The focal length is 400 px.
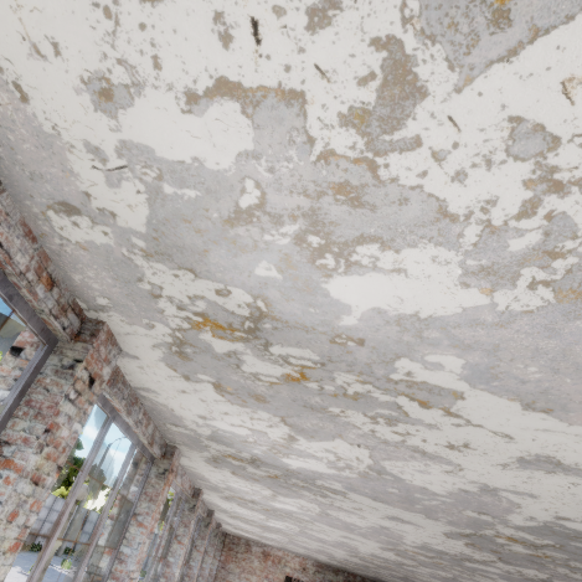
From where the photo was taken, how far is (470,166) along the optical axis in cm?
166

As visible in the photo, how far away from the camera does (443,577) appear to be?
42.1ft

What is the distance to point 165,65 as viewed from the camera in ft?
5.01

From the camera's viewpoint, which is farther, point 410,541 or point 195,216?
point 410,541

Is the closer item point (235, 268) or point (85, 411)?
point (235, 268)

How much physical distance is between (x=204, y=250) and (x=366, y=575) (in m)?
23.1

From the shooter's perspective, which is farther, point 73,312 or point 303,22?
point 73,312

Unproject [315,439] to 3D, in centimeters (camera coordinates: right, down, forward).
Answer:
(27, 182, 494)

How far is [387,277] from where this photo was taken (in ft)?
7.49

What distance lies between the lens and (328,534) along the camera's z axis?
11.7 m

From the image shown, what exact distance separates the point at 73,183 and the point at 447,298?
2230mm

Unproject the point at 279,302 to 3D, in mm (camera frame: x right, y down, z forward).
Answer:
(-90, 76, 2708)

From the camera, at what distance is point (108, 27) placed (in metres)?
1.45

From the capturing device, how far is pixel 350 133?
5.34 feet

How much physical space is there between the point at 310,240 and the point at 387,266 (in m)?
0.44

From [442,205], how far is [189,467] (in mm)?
8572

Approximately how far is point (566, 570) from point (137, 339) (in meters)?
8.39

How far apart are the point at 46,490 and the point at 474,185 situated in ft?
12.6

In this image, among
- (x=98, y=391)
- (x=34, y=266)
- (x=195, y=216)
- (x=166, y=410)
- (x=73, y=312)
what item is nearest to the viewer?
(x=195, y=216)

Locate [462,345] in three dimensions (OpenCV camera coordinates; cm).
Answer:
(107, 35, 267)

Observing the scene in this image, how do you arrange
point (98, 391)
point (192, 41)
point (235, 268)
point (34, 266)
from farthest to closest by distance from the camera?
1. point (98, 391)
2. point (34, 266)
3. point (235, 268)
4. point (192, 41)

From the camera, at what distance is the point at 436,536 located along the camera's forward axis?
7.95 meters

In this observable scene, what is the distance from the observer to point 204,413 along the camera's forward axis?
519 cm
